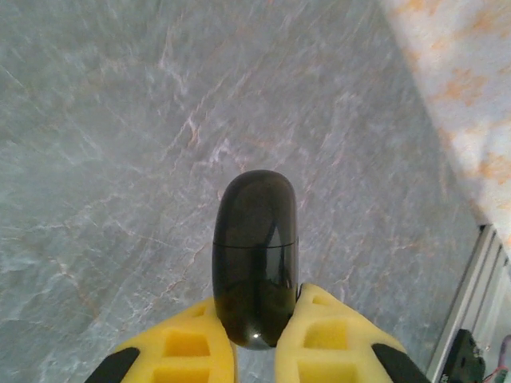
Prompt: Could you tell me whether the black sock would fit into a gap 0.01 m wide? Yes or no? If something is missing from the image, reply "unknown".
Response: unknown

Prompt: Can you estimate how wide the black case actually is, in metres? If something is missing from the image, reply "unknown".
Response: 0.021

